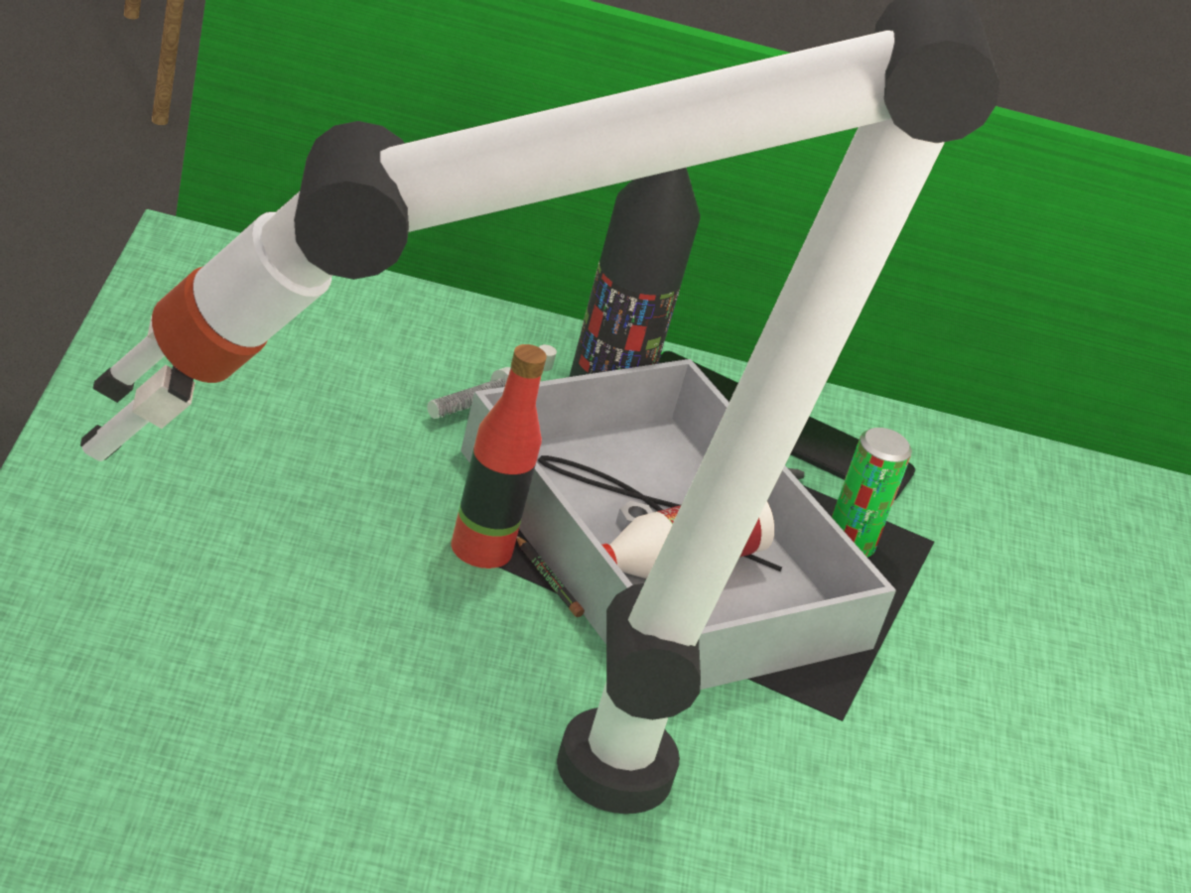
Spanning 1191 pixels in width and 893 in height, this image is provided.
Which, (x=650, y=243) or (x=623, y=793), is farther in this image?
(x=650, y=243)

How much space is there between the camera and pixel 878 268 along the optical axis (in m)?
1.742

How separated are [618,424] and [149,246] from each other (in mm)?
551

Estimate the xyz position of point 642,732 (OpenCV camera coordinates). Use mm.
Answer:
(40, 242, 2002)

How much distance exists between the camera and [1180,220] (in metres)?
2.743

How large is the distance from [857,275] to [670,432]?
0.782m

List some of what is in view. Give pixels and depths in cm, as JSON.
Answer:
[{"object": "bottle", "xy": [501, 467], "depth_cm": 218.4}]

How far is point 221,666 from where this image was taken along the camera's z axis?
6.791 feet

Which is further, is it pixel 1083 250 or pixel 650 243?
pixel 1083 250

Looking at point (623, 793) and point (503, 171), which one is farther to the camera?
point (623, 793)

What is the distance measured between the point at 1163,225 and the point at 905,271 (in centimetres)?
30.3

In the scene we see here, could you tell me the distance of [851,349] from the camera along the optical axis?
2894 mm

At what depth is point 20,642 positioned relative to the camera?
203.8 cm

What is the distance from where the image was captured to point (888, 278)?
2.832 metres

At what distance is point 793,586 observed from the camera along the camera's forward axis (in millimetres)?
2334

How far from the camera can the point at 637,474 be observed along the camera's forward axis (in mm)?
2425

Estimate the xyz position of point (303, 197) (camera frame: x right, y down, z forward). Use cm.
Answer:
(-20.1, -17.1, 162.8)

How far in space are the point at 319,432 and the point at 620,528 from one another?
317 mm
